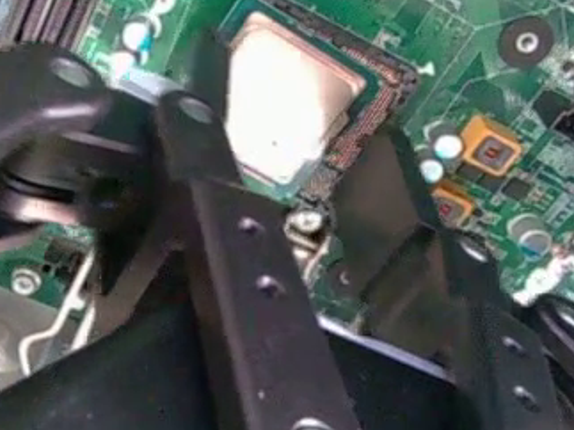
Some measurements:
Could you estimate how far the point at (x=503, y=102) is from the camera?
roughly 0.167 m
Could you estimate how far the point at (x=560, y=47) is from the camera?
roughly 0.159 m
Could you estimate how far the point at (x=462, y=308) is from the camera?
roughly 0.107 m
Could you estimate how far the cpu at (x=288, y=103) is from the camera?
roughly 0.158 m
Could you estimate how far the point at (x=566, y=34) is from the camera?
roughly 0.158 m
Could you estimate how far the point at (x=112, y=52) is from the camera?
roughly 0.157 m
